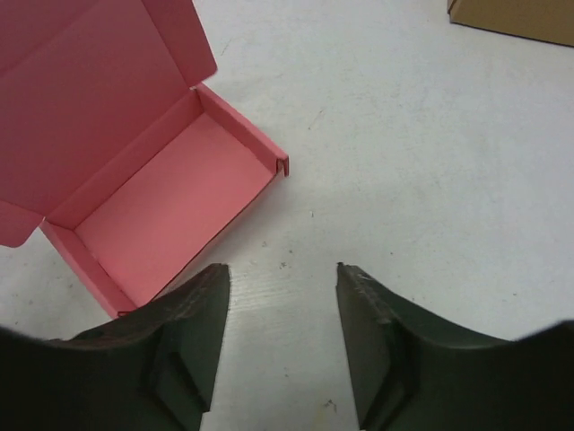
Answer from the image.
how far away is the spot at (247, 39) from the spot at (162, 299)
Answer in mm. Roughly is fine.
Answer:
259
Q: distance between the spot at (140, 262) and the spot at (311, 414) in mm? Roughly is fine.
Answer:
136
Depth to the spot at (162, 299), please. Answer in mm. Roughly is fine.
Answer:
100
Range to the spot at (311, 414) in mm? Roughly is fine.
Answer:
196
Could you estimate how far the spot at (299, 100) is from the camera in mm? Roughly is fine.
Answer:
274
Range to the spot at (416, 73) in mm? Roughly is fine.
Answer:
288
